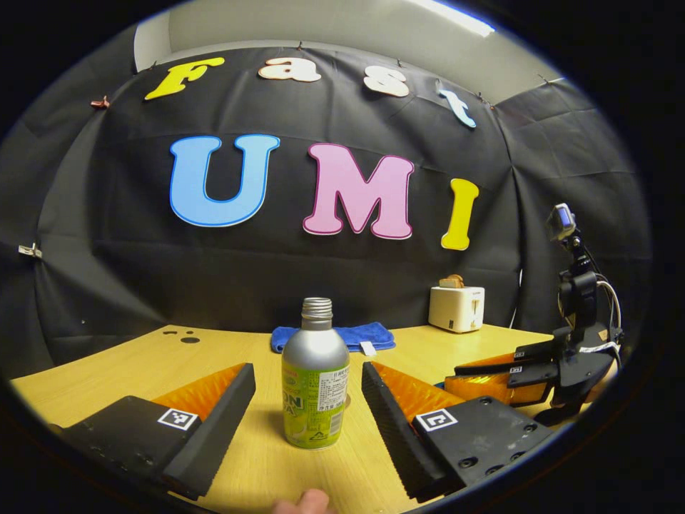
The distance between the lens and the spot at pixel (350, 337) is 59 cm.
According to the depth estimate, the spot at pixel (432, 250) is 77 cm from the camera.
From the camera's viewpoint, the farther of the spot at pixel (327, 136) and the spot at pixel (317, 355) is the spot at pixel (327, 136).
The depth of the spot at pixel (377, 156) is 68 cm.
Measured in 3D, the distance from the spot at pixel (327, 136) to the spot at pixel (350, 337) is 68 cm.
